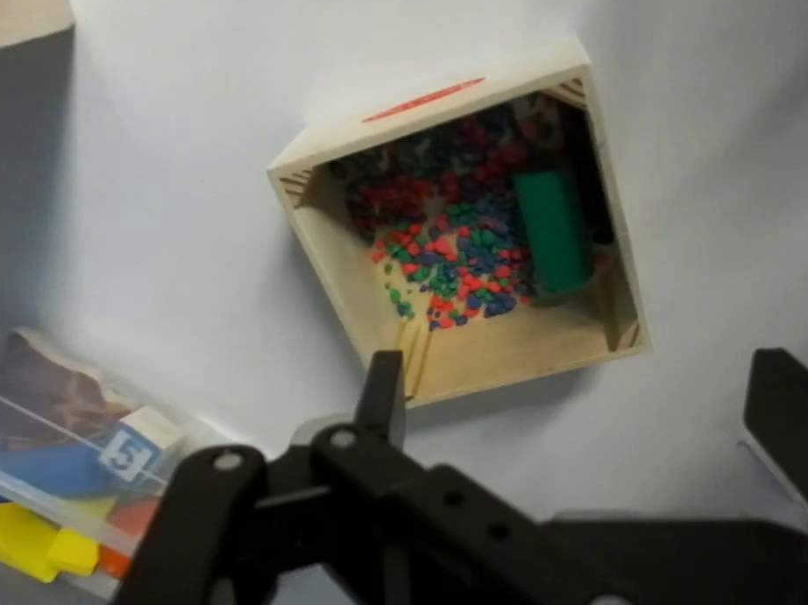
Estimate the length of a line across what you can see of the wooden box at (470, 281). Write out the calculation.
Real size ≈ 13.6 cm
Edges: (423, 96), (497, 386)
Apparent size = √((497 - 423)² + (386 - 96)²) = 299 px
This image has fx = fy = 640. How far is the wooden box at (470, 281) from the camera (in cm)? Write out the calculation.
Distance from the camera = focal length × real size / apparent size = 640 × 13.6 / 299 = 29.1 cm
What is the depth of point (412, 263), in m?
0.335
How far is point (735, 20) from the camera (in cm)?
26.9
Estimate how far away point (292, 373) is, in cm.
38.6
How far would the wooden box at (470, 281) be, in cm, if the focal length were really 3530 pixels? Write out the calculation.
Distance from the camera = focal length × real size / apparent size = 3530 × 13.6 / 299 = 160.6 cm
